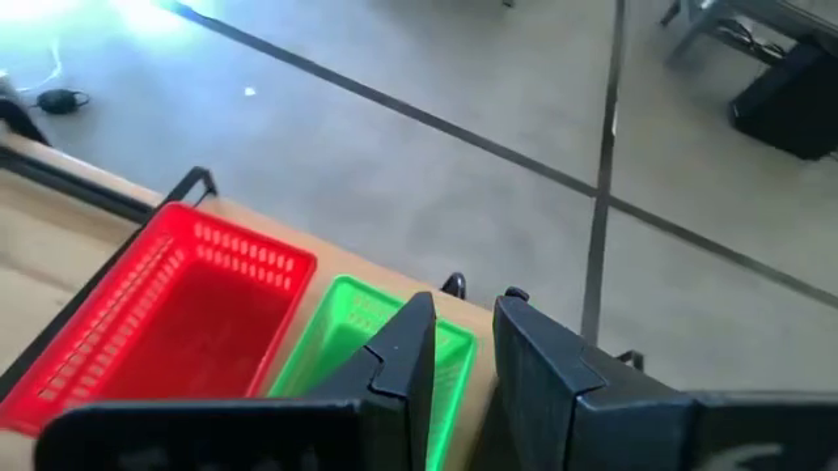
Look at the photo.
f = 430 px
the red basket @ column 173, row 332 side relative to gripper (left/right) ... left
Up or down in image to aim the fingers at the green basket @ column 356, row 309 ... down
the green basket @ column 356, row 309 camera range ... 327 mm
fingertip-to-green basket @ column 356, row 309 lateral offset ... left by 64 mm
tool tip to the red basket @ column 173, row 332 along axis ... 169 mm
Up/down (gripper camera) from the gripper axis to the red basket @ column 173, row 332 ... down
